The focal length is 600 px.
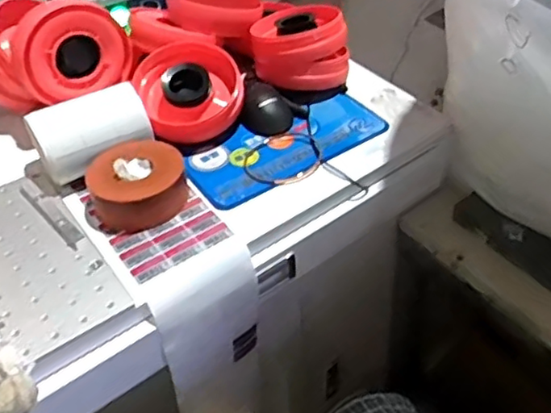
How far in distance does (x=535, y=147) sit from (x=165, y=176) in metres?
0.400

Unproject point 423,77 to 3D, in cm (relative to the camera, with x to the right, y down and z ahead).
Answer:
(29.7, -25.9, 116.1)

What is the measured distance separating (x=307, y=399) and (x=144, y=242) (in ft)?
1.438

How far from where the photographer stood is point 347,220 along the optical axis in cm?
72.8

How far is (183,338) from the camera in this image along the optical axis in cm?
63.0

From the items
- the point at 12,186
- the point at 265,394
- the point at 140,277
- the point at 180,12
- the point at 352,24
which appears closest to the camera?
the point at 140,277

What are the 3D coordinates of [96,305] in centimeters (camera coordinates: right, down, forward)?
(-16.0, 8.7, 58.9)

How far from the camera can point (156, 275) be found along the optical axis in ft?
2.012

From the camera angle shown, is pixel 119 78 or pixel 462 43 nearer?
pixel 462 43

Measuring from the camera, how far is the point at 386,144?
2.464 feet

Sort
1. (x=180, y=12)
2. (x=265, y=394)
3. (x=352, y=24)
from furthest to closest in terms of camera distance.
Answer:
(x=352, y=24), (x=265, y=394), (x=180, y=12)

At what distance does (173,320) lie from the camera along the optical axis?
612 millimetres

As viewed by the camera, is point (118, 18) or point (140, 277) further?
point (118, 18)

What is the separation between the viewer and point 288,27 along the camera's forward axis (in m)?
0.810

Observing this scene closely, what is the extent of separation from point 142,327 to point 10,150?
0.317 m

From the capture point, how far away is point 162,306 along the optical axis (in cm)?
60.2

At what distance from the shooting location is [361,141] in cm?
77.0

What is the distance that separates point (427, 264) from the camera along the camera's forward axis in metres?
0.813

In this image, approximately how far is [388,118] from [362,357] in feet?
1.289

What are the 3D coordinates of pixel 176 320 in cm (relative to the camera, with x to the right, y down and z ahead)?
(-9.3, 10.8, 61.4)

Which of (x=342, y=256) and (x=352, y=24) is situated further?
(x=352, y=24)

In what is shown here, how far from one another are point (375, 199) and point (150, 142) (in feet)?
0.905

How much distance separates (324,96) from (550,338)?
426 mm
